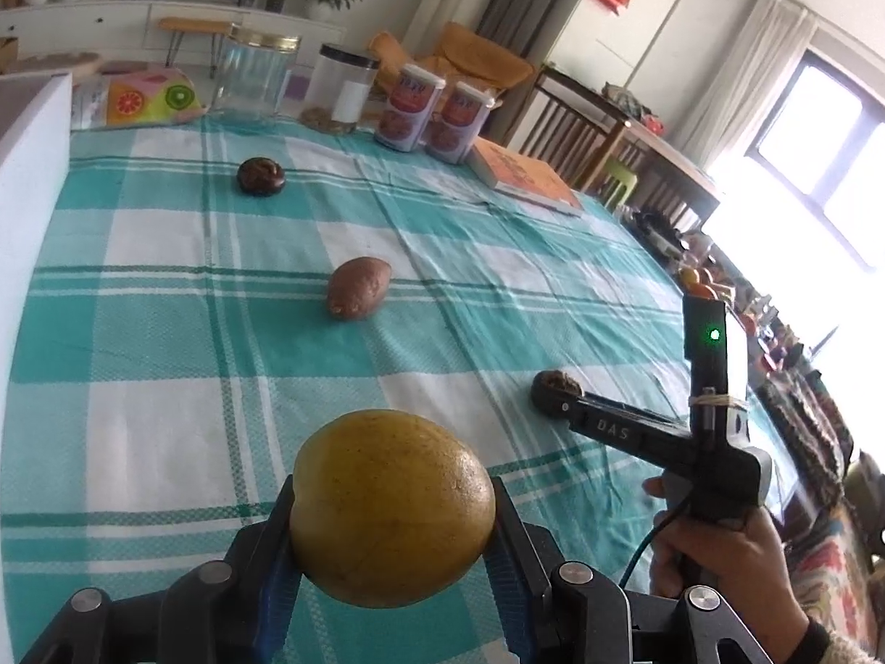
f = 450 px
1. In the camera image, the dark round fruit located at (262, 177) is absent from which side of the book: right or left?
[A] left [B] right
B
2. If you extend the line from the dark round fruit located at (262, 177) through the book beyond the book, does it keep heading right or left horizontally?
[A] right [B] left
A
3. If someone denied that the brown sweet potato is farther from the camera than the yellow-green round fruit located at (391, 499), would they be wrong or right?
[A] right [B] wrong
B
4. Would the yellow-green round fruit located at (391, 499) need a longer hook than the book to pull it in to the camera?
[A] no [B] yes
A
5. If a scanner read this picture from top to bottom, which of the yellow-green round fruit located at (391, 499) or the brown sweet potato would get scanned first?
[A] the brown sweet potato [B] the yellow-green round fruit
A
